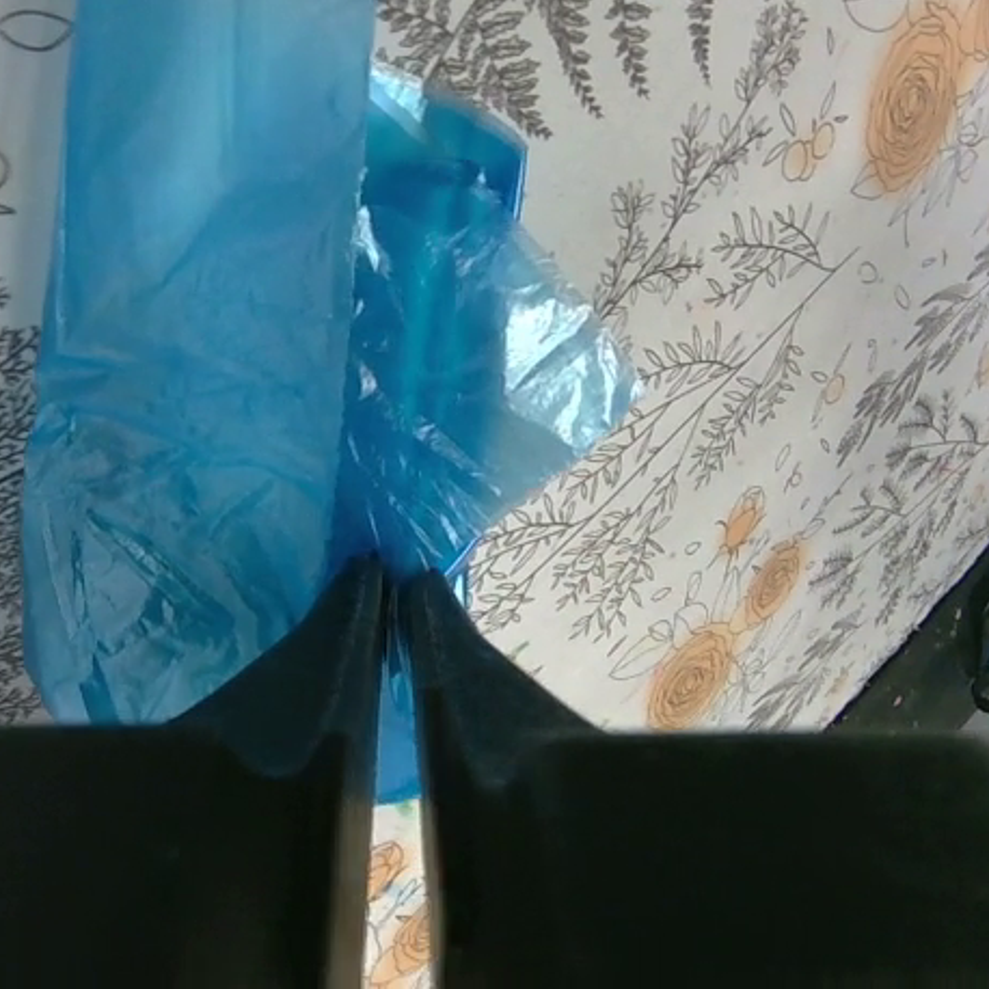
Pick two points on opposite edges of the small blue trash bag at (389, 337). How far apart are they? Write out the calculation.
Physical size ~ 9.6 cm
Endpoints: (44, 337), (607, 337)
Size in pixels = 607 - 44 = 563 px
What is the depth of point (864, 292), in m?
0.23
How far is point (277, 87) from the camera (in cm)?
12.1
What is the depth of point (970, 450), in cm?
32.0
